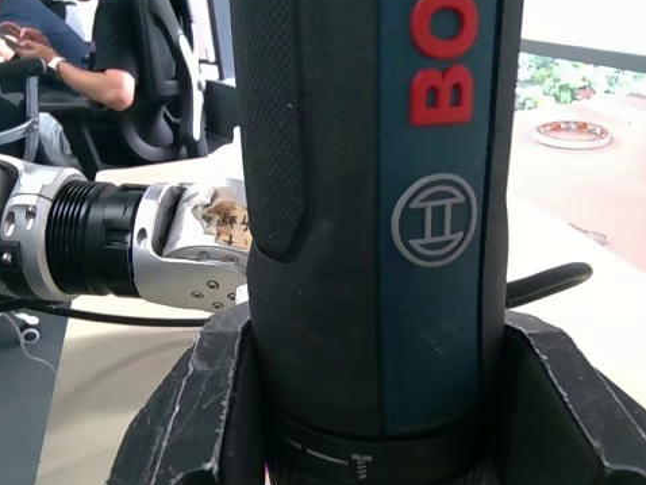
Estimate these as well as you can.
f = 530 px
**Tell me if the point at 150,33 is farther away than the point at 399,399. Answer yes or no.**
yes

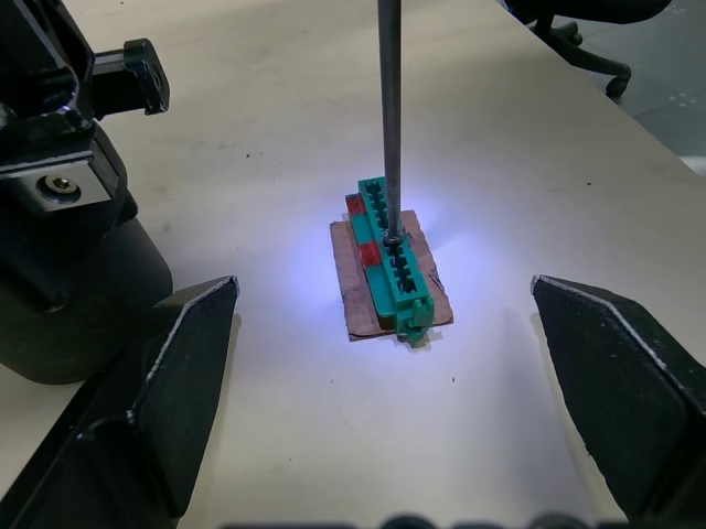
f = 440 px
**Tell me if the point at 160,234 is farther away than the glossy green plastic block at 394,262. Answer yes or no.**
yes

